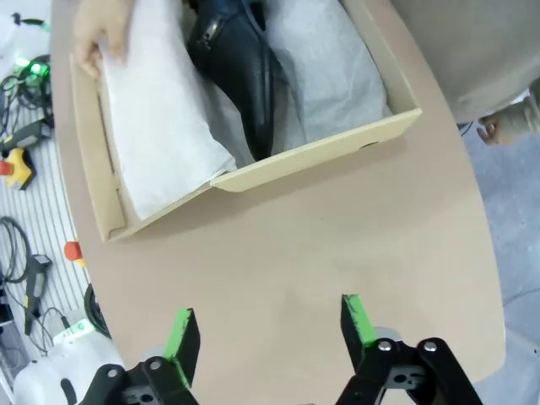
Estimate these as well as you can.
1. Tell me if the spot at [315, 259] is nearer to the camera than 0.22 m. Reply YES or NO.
NO
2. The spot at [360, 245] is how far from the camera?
~362 mm
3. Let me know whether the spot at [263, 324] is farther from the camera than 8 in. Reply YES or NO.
YES
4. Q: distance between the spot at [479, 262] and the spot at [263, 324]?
~297 mm
